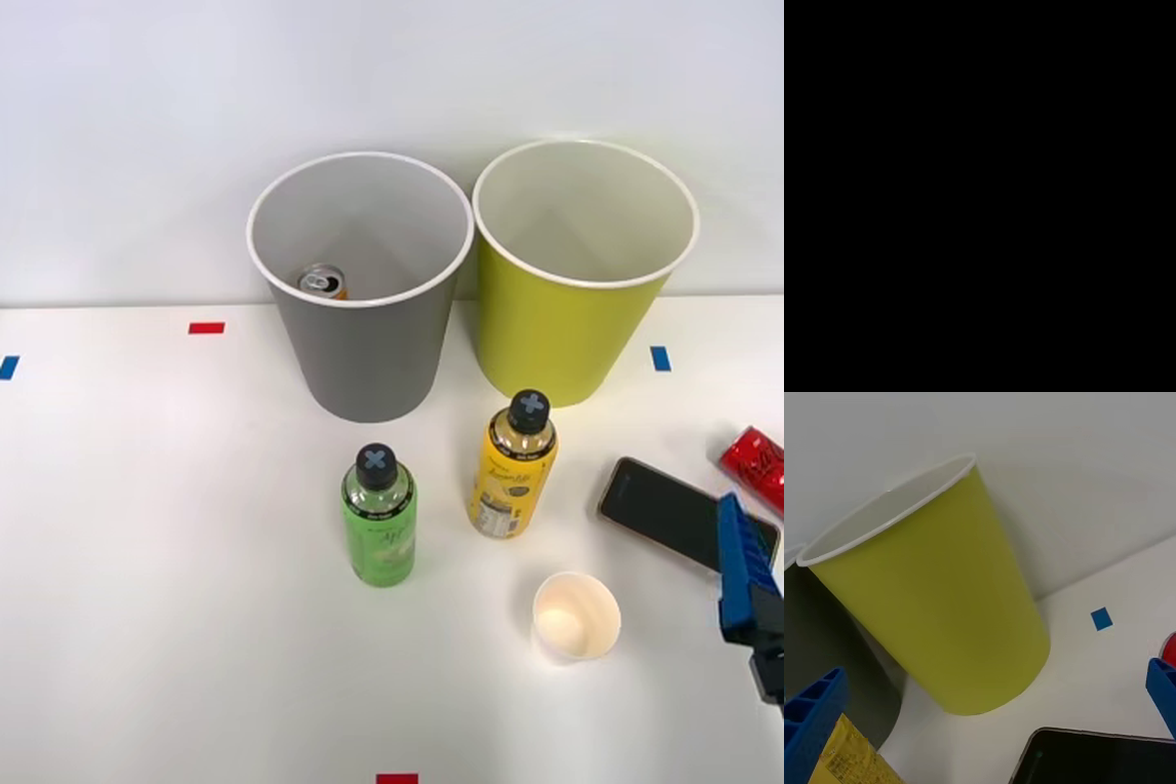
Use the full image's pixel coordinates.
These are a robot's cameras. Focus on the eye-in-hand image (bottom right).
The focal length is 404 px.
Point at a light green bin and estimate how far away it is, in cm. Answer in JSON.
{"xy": [938, 588], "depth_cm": 35.8}
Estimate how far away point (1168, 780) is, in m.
0.24
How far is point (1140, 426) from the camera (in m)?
0.48
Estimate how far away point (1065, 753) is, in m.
0.29
